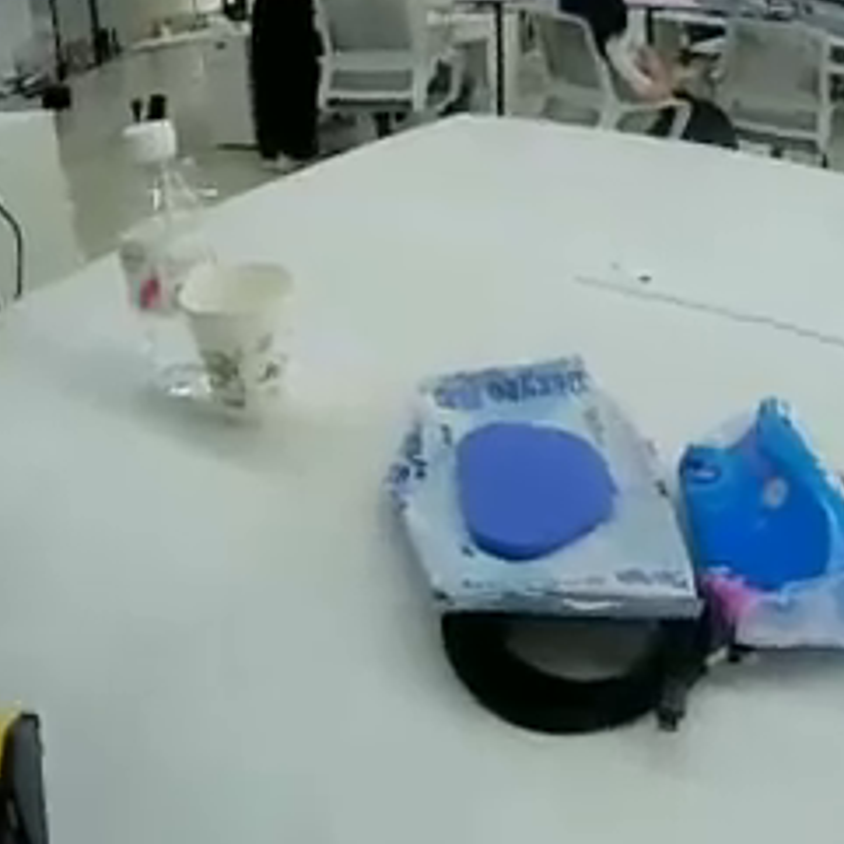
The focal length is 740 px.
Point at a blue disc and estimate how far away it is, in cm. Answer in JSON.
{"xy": [537, 492], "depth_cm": 34.8}
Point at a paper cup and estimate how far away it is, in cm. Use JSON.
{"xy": [236, 299], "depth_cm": 41.3}
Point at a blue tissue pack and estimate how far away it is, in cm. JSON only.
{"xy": [796, 569], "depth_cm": 29.2}
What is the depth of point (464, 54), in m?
3.408
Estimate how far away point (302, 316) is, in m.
0.566
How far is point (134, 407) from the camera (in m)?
0.459
